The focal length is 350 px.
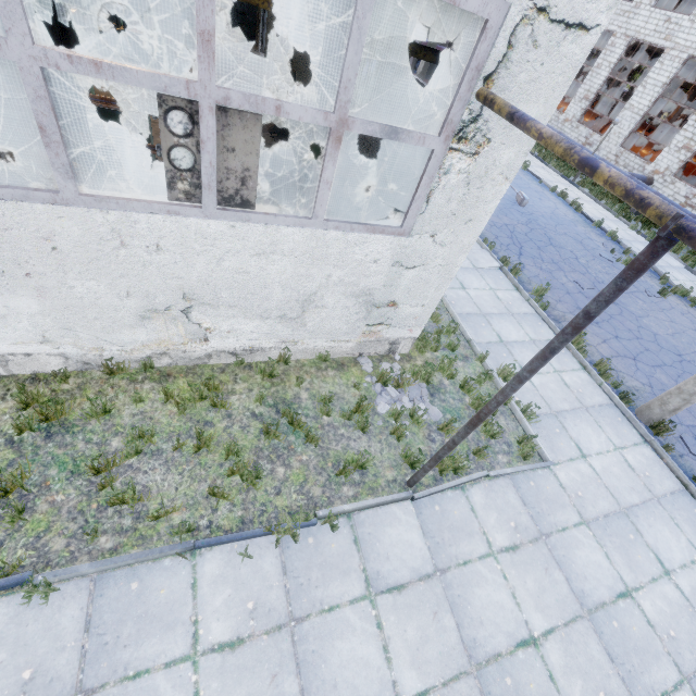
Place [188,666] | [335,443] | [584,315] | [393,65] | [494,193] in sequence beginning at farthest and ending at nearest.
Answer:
[393,65] > [335,443] > [494,193] > [188,666] > [584,315]

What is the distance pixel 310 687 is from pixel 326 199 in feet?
17.8

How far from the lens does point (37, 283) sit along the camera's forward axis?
404cm

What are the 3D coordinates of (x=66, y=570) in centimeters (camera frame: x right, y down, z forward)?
(-294, 233, 364)

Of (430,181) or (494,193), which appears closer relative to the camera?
(430,181)

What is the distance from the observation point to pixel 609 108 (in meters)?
31.6

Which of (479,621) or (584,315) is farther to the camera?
(479,621)

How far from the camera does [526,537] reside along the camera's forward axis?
5395mm

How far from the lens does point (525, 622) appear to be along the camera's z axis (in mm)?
4605

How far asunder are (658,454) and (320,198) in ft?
28.3

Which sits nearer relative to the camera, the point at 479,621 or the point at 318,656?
the point at 318,656

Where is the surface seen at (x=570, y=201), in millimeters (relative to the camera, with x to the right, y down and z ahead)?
(11473, -7546, 17953)

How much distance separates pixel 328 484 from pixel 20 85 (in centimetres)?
542

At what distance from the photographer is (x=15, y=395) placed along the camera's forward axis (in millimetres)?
4777

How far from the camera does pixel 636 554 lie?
5.71m

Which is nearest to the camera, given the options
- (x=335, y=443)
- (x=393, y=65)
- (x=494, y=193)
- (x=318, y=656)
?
(x=318, y=656)

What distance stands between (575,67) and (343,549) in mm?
6367

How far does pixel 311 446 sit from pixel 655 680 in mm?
5467

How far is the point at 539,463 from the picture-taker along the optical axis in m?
6.22

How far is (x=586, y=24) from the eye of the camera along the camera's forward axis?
3557 mm

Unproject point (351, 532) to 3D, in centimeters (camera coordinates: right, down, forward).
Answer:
(5, 253, 477)

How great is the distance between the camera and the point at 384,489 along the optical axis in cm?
529

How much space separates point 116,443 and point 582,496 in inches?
298
